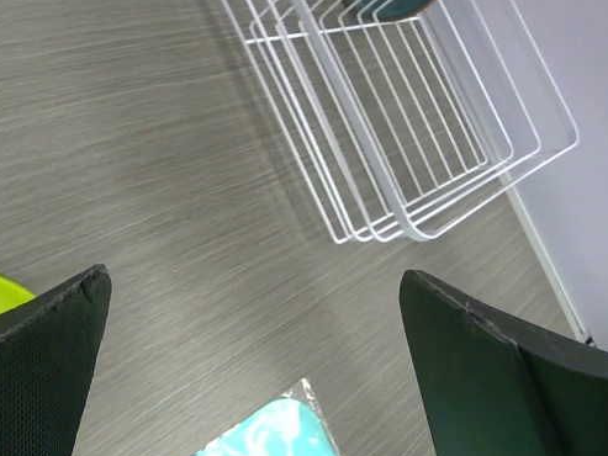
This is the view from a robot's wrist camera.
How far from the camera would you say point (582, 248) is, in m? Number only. 0.696
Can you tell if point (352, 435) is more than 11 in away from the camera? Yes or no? Yes.
